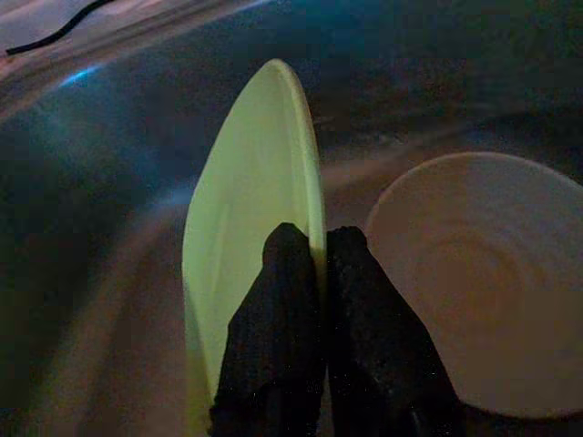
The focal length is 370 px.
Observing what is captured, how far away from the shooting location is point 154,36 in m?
0.30

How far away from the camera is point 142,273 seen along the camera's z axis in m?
0.36

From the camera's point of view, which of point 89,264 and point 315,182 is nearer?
point 315,182

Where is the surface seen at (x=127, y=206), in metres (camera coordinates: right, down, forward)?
(-0.168, -0.007, 0.369)

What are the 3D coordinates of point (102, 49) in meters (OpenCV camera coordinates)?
(-0.166, -0.144, 0.316)

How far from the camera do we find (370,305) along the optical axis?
66 millimetres

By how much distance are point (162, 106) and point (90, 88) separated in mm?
60

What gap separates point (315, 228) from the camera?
0.271 ft

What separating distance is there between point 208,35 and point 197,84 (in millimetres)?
41

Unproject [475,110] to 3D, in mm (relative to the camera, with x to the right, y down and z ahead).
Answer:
(154, -86, 302)

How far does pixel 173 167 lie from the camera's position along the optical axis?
1.193 feet

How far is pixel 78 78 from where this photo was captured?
0.31 metres

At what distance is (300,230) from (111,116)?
0.30m

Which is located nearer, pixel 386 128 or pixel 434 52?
pixel 434 52

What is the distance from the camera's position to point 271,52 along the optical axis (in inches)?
11.42

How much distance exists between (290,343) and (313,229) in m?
0.03

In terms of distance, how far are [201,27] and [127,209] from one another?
0.633ft

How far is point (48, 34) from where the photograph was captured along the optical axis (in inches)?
14.79

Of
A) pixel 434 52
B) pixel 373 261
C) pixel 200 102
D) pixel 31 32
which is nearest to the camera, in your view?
pixel 373 261

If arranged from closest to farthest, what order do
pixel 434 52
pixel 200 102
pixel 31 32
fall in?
pixel 434 52 → pixel 200 102 → pixel 31 32

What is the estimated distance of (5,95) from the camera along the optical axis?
1.050ft

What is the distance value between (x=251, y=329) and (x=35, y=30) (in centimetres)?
45.7
